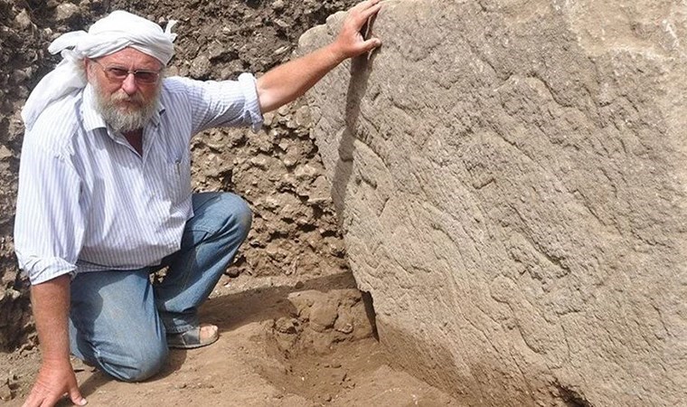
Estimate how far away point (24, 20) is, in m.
3.57
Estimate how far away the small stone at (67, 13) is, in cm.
377.7
